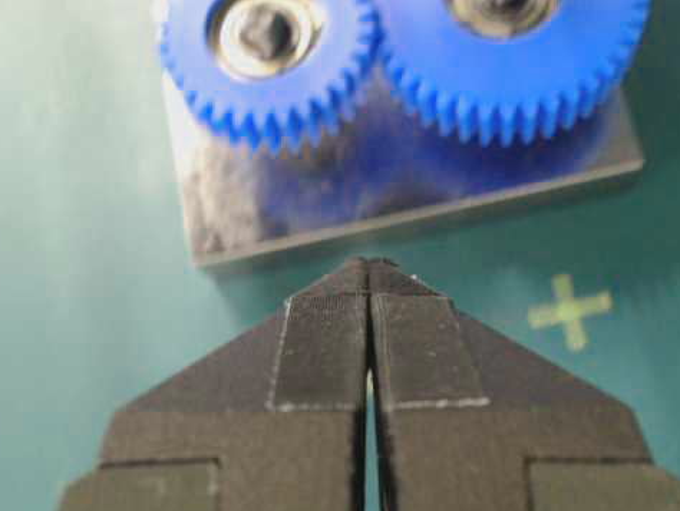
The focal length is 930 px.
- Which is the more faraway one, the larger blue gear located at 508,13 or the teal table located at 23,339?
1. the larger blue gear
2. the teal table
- 2
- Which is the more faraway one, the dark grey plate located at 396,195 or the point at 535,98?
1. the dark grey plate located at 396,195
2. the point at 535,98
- 1
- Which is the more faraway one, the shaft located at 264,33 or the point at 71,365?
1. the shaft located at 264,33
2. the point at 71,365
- 2
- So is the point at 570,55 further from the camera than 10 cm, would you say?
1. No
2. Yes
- 2
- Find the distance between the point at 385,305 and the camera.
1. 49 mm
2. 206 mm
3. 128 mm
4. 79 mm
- 3
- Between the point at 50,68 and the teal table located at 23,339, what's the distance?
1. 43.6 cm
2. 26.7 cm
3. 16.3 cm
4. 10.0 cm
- 4
